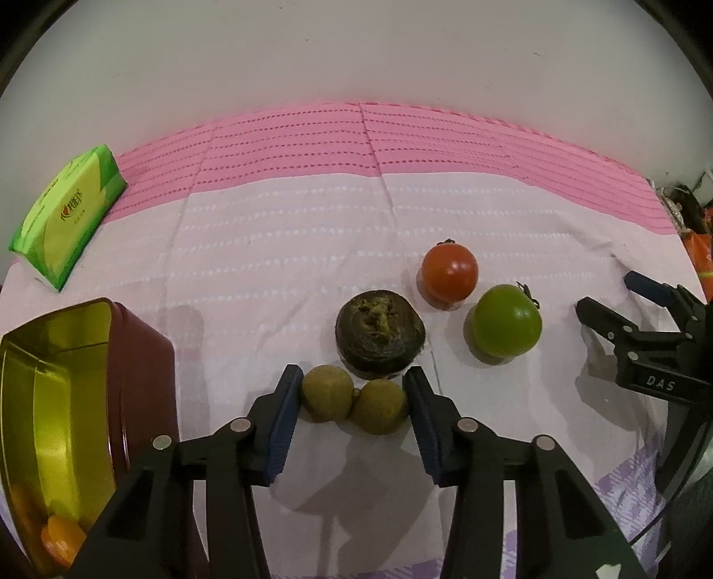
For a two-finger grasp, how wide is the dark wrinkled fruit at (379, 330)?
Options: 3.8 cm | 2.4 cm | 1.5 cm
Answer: 3.8 cm
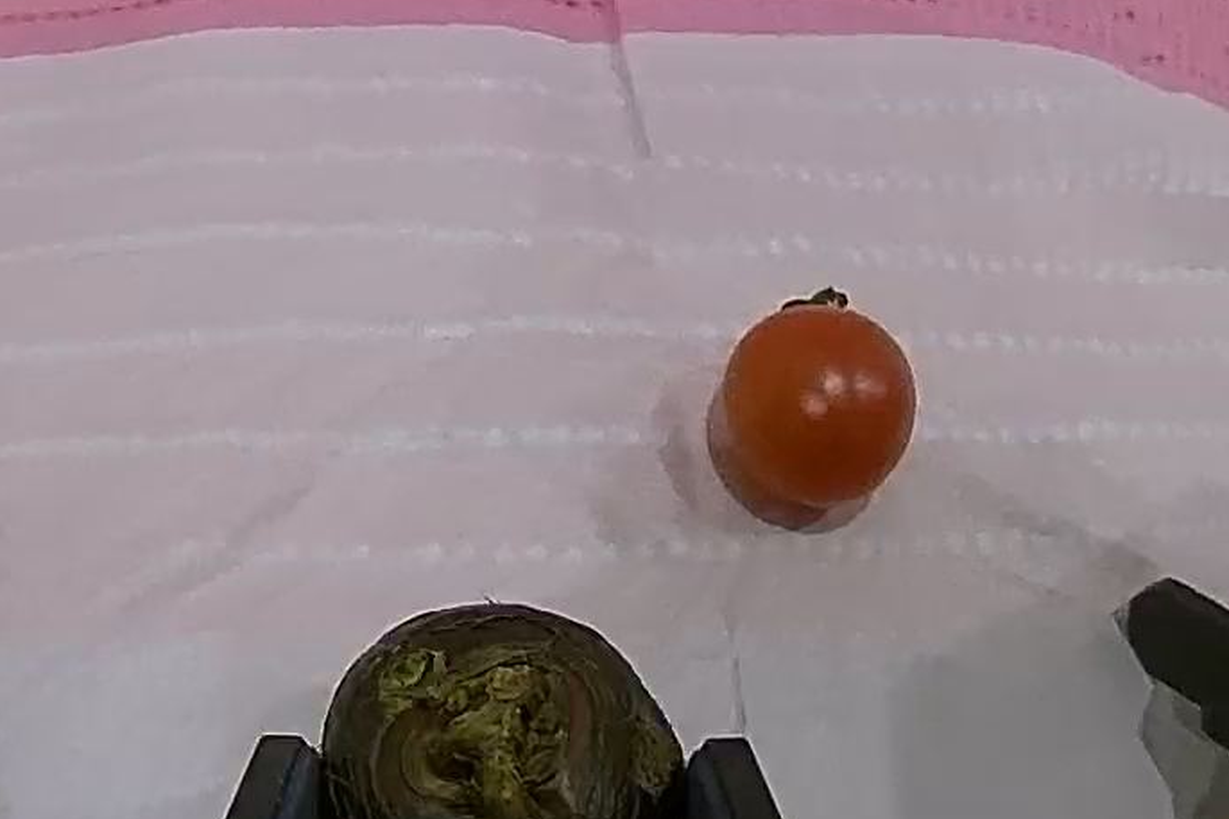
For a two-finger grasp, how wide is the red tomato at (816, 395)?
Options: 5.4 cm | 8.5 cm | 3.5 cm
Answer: 3.5 cm
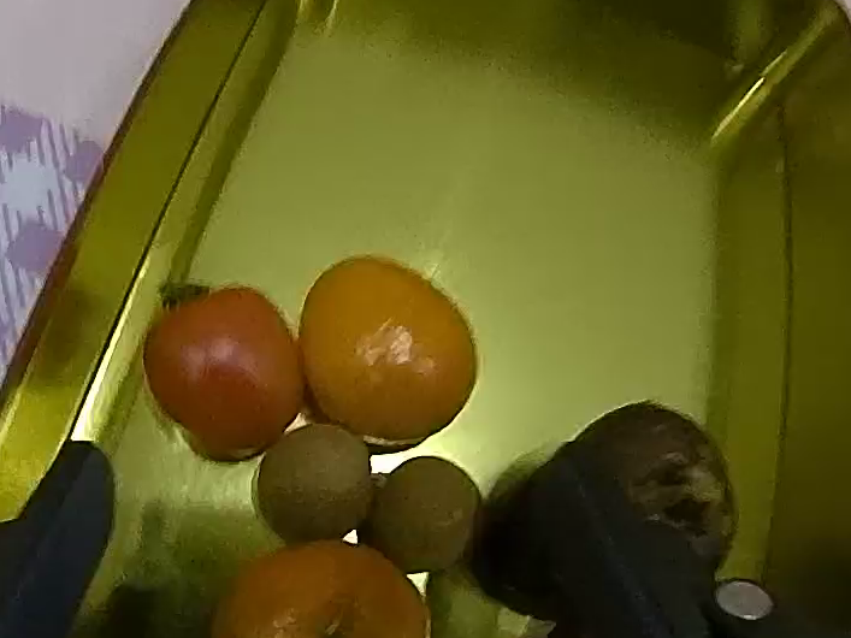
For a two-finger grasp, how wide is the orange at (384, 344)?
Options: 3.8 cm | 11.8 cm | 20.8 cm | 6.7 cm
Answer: 3.8 cm
